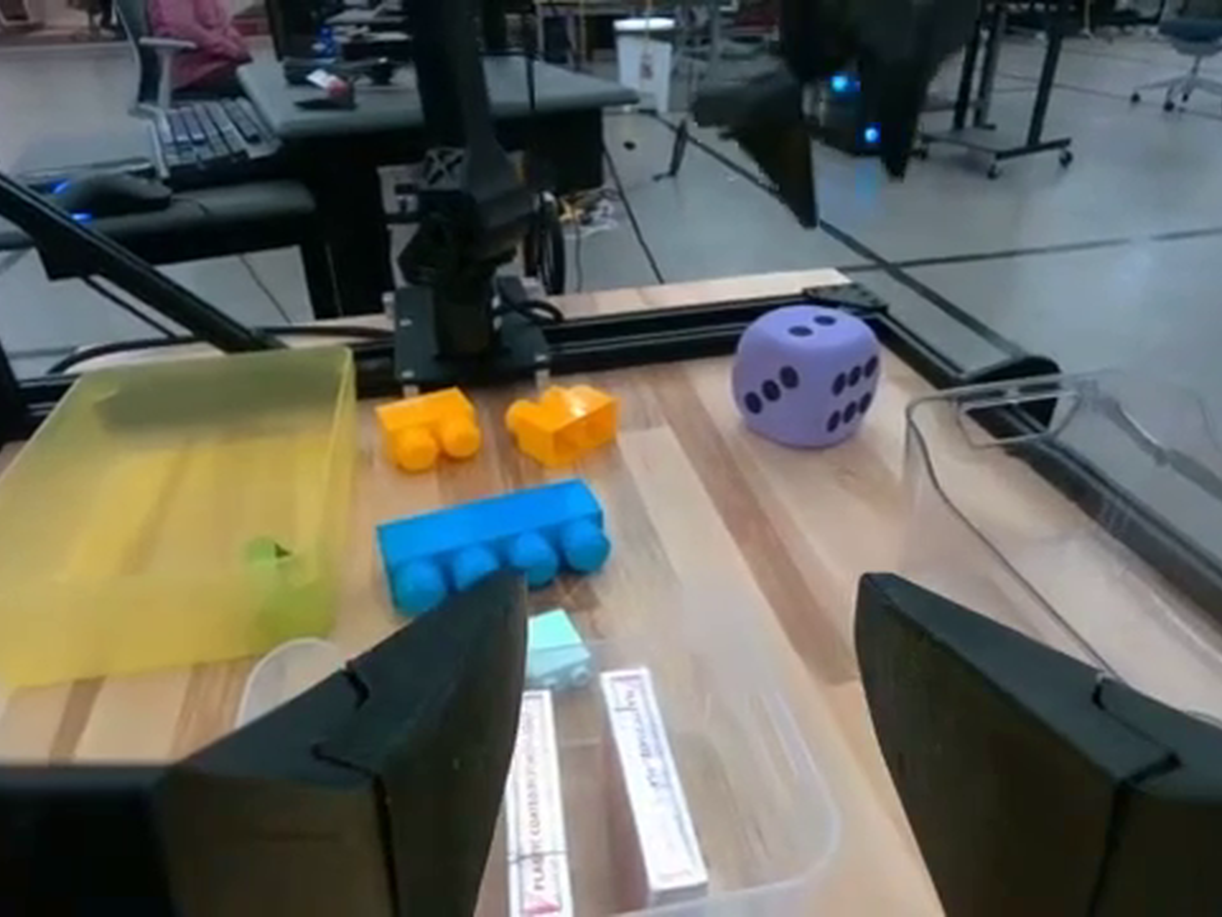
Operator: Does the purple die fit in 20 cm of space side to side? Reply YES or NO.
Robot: YES
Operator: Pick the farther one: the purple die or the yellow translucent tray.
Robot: The more distant is the purple die.
